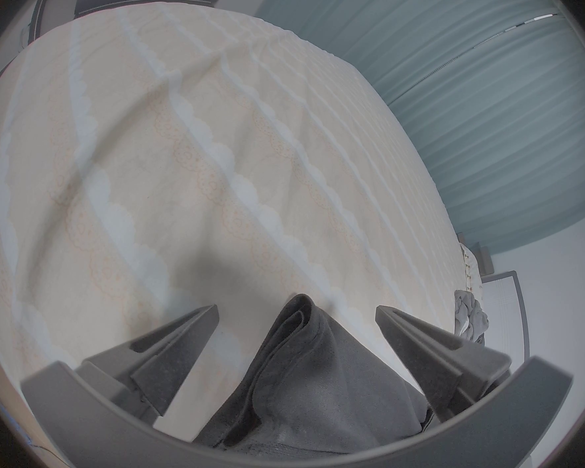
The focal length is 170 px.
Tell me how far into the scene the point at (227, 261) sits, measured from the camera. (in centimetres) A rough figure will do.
10 cm
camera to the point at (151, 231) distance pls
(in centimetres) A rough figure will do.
8 cm
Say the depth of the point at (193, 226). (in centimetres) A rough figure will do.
9 cm
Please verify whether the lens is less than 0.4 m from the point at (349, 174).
Yes
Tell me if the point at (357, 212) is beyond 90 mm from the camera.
Yes
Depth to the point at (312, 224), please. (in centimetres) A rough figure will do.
14 cm
